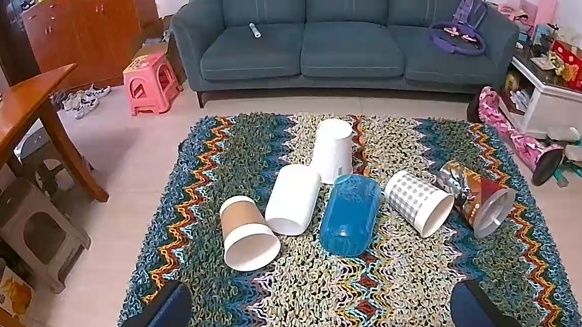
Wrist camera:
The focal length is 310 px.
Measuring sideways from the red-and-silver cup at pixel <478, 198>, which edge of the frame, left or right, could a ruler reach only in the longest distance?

left

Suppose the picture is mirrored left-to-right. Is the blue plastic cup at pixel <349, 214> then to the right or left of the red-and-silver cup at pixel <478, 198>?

right

